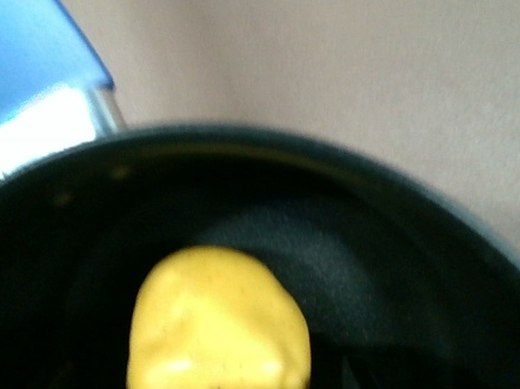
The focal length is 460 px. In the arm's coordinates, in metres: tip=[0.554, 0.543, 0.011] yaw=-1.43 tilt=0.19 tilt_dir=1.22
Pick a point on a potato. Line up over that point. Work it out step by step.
Potato: at (215, 353)
Spot straight below the gripper: (209, 366)
Offset right in the image ≈ 0.011 m
Offset up in the image ≈ 0.019 m
Image right, in the arm's axes = (cos(yaw), sin(yaw)) = (cos(-1.43), sin(-1.43)) = (0.140, -0.990)
Image up, in the arm's axes = (-sin(yaw), cos(yaw)) = (0.990, 0.140)
Move = offset right × image right + offset up × image up = 0.011 × (0.140, -0.990) + 0.019 × (0.990, 0.140) = (0.020, -0.008) m
New position = tip + move = (0.554, 0.543) + (0.020, -0.008) = (0.574, 0.535) m
Distance to move = √(0.020² + (-0.008)²) = 0.022 m
Already lined up (within 0.02 m)? 0.022 ≥ 0.02, so no
